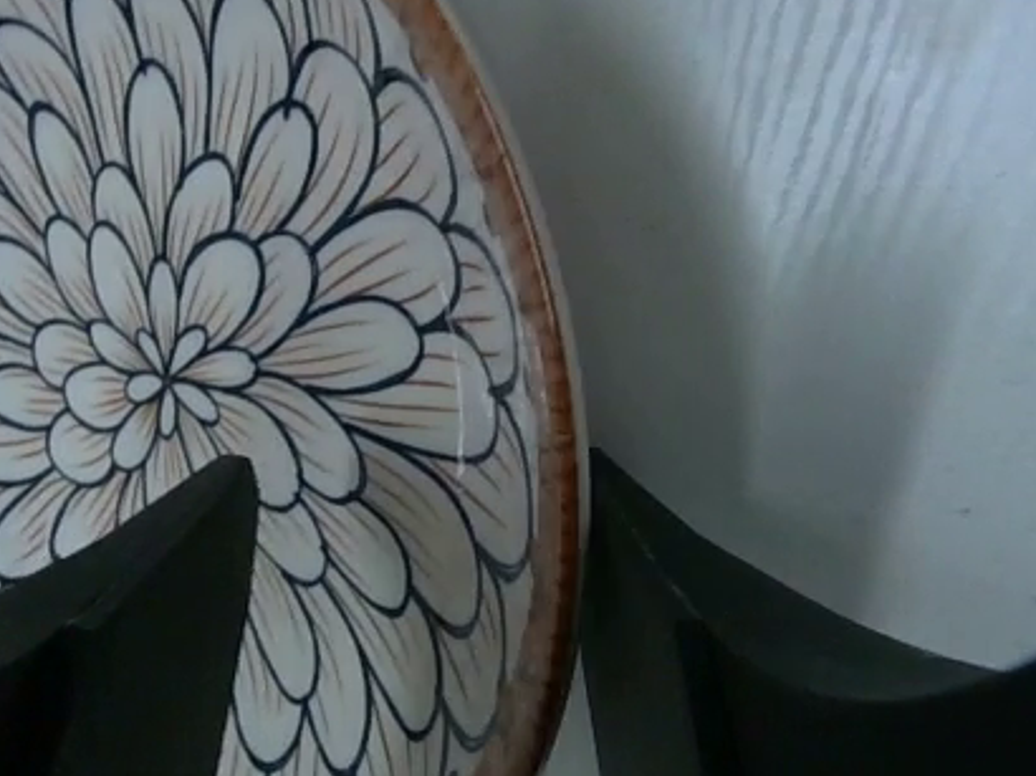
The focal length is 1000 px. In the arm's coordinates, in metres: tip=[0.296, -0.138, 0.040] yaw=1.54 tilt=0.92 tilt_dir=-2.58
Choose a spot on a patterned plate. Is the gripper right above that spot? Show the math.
Patterned plate: pixel (140, 183)
Where the gripper would land: (426, 466)
Error right in the image ≈ -0.063 m
Error up in the image ≈ 0.044 m
Image right, in the arm's axes = (cos(yaw), sin(yaw)) = (cos(1.54), sin(1.54)) = (0.031, 1.000)
Image up, in the arm's axes = (-sin(yaw), cos(yaw)) = (-1.000, 0.031)
Move = error right × image right + error up × image up = -0.063 × (0.031, 1.000) + 0.044 × (-1.000, 0.031) = (-0.046, -0.062) m
Goal = tip + move = (0.296, -0.138) + (-0.046, -0.062) = (0.250, -0.200) m
Distance to move = √((-0.046)² + (-0.062)²) = 0.077 m
Lined up (within 0.02 m)? 0.077 ≥ 0.02, so no
